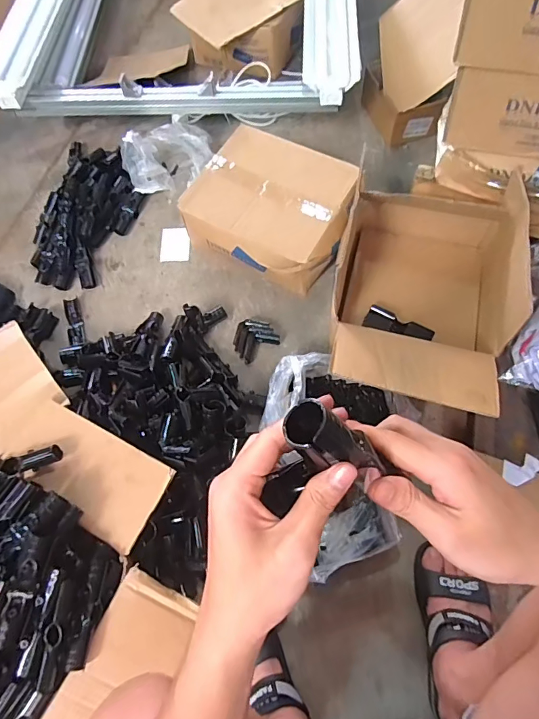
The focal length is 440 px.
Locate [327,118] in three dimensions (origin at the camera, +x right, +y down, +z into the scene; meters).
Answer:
(0.155, -0.648, 1.172)

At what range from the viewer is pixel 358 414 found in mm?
822

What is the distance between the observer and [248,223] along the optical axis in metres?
0.894

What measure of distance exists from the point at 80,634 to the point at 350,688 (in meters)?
0.408

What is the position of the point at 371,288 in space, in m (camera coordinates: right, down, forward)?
(0.213, -0.149, 0.913)

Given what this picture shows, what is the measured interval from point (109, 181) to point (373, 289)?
2.224ft

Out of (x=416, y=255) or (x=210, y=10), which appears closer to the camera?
(x=416, y=255)

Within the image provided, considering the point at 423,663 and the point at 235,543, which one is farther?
the point at 423,663

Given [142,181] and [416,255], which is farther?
[142,181]

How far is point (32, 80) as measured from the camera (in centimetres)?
102.9

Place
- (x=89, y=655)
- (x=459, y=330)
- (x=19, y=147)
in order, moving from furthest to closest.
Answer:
(x=19, y=147) > (x=459, y=330) > (x=89, y=655)

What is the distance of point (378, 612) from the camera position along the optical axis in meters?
0.706

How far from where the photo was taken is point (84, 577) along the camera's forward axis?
1.972 ft

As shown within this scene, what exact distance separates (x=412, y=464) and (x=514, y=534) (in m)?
0.071

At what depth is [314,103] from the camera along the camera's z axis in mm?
992

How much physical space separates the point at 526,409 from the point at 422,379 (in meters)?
0.285

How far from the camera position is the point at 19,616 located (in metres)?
0.545

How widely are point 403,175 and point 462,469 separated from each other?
0.973 meters

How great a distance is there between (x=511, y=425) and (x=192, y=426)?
1.912ft

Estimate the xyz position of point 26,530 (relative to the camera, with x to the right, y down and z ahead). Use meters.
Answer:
(-0.321, 0.226, 0.577)

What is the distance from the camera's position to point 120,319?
37.48 inches

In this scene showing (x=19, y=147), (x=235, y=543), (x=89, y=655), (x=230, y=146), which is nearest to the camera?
(x=235, y=543)

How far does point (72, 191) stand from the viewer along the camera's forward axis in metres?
1.017
